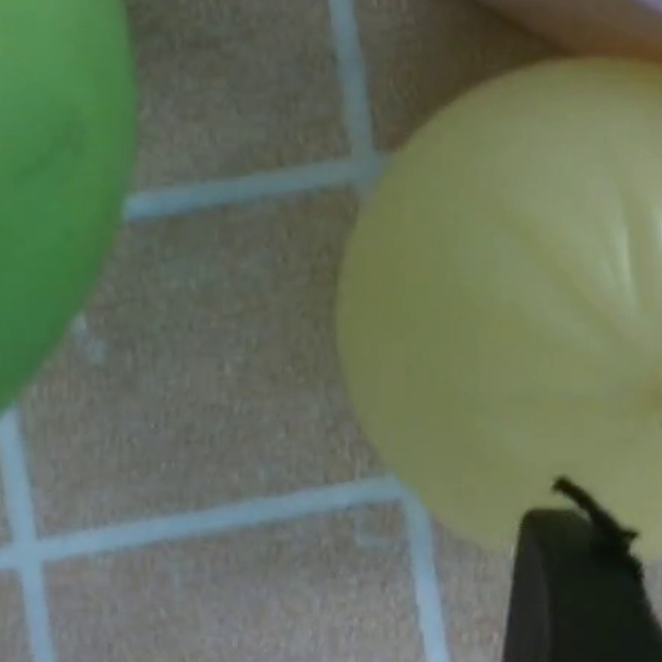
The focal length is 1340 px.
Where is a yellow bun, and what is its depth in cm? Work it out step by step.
Position in the image: (594, 302)
Endpoints: (580, 484), (608, 60)
Size in pixels = sqrt((608 - 580)^2 + (484 - 60)^2) = 425 px
Physical size ≈ 4.3 cm
Distance from the camera = focal length * physical size / size in pixels = 1340 * 4.3 / 425 = 13.6 cm
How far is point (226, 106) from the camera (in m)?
0.160
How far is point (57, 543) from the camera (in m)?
0.163
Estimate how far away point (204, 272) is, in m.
0.162
